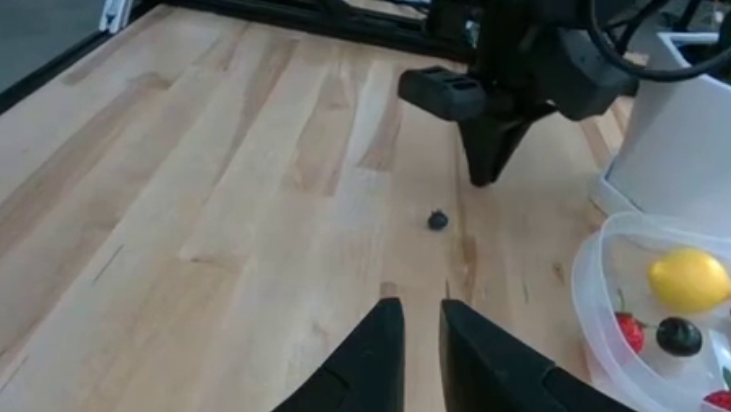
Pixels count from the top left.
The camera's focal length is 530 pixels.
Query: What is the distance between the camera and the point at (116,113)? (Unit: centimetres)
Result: 45.9 cm or so.
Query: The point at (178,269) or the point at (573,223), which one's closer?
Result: It looks like the point at (178,269) is nearer.
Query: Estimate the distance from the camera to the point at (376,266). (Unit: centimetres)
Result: Roughly 35.8 cm.
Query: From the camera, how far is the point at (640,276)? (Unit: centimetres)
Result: Depth: 38.4 cm.
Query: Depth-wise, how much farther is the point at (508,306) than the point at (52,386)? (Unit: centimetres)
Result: Estimated 8.9 cm.
